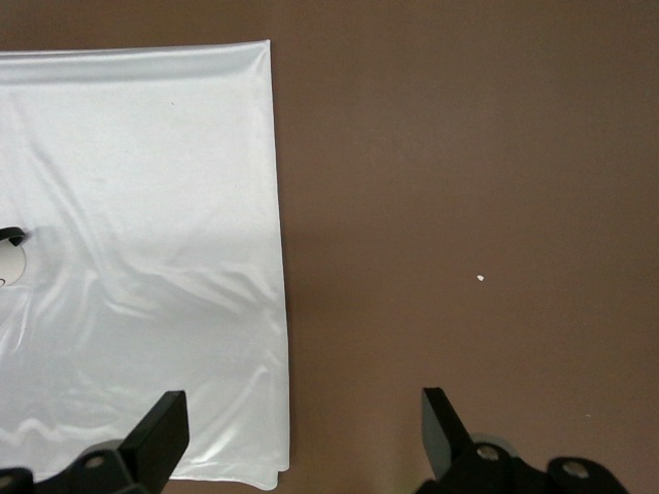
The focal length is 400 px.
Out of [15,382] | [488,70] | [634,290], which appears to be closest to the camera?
[488,70]

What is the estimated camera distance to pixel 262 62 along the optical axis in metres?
0.564

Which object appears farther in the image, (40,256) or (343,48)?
(40,256)

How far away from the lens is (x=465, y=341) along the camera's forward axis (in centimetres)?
62.3

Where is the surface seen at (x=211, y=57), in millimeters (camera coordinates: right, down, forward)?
(-172, -274, 566)

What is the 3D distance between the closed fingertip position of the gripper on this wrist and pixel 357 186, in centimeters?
45.5

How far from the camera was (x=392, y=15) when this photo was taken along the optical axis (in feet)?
1.795

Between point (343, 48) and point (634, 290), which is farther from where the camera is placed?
point (634, 290)

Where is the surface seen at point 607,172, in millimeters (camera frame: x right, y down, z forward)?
(397, -110, 570)

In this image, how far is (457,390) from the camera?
63.9 cm

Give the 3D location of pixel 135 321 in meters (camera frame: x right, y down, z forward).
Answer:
(-0.318, 0.118, 0.641)

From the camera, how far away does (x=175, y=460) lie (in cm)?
13.6

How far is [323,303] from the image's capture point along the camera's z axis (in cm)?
62.3

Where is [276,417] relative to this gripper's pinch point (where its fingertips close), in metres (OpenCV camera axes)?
(-0.081, 0.220, 0.494)

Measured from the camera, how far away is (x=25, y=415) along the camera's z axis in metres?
0.678

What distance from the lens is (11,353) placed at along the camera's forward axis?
0.659 meters

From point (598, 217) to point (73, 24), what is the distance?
81.2cm

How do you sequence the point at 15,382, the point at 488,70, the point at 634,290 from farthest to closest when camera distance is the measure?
the point at 15,382 → the point at 634,290 → the point at 488,70

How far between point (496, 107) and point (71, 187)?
644mm

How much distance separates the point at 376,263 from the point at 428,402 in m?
0.472

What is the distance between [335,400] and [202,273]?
0.976 feet

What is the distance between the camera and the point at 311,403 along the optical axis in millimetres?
654

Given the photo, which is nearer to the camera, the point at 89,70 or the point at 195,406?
the point at 89,70

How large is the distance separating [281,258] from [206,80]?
28.1 centimetres

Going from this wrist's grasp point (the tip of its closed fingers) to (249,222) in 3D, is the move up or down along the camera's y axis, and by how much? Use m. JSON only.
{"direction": "up", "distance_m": 0.099}

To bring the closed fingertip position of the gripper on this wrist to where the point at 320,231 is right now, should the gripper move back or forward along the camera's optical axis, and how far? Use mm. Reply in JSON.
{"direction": "forward", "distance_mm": 440}

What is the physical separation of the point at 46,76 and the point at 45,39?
51mm
